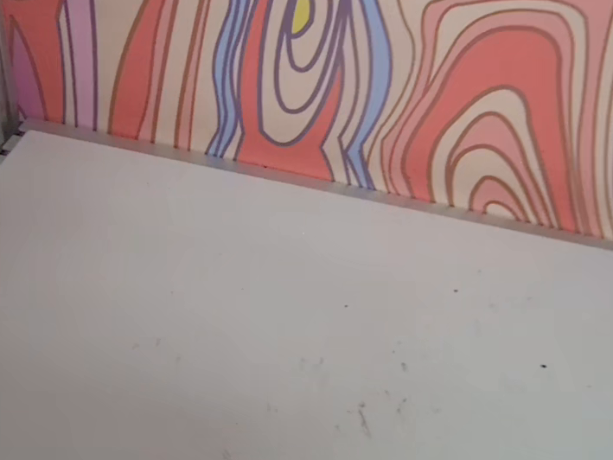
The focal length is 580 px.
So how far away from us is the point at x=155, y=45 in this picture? ~49.3 cm.
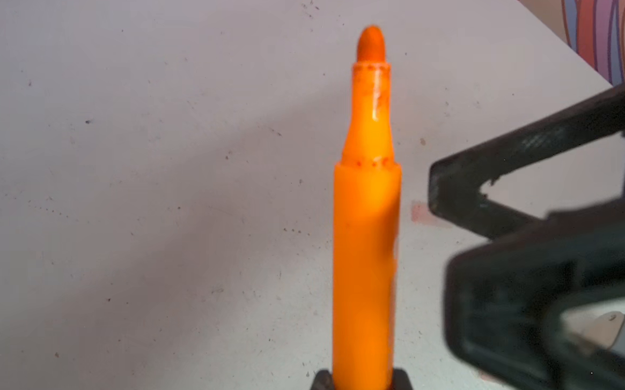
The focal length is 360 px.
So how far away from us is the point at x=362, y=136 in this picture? ~7.3 cm.
